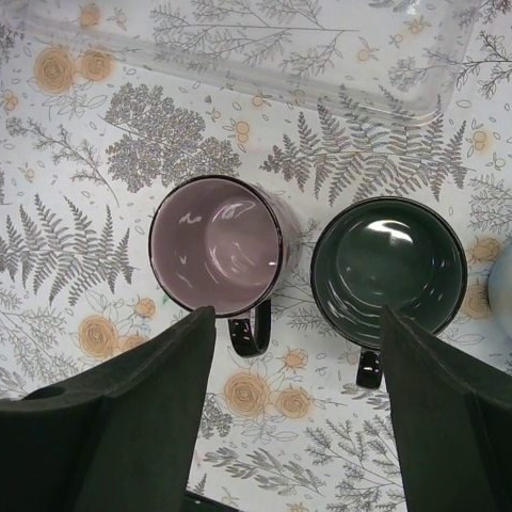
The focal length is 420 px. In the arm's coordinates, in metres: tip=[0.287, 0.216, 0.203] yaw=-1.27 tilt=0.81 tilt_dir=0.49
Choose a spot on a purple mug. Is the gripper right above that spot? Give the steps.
Purple mug: pixel (218, 244)
Where the gripper would land: (342, 267)
Offset right in the image ≈ -0.102 m
Offset up in the image ≈ 0.016 m
Image right, in the arm's axes = (cos(yaw), sin(yaw)) = (cos(-1.27), sin(-1.27)) = (0.296, -0.955)
Image up, in the arm's axes = (-sin(yaw), cos(yaw)) = (0.955, 0.296)
Move = offset right · image right + offset up · image up = -0.102 · (0.296, -0.955) + 0.016 · (0.955, 0.296) = (-0.015, 0.102) m
New position = tip + move = (0.287, 0.216) + (-0.015, 0.102) = (0.272, 0.318) m
Distance to move = √((-0.015)² + 0.102²) = 0.103 m
Lined up (within 0.02 m)? 0.103 ≥ 0.02, so no
